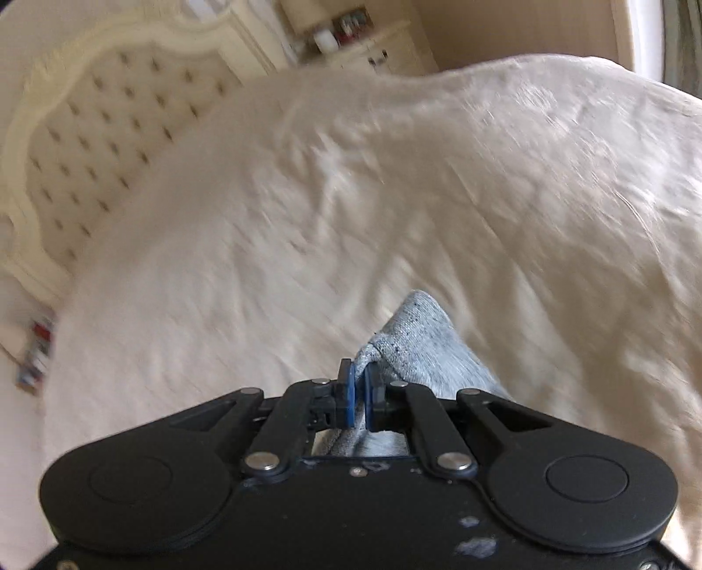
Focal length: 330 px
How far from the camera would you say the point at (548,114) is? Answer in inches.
11.3 in.

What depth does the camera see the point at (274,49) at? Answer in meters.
1.081 m.

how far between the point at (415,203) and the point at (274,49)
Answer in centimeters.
125.9 cm.

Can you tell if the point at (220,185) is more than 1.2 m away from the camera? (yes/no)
No.

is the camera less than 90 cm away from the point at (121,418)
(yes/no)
Yes.

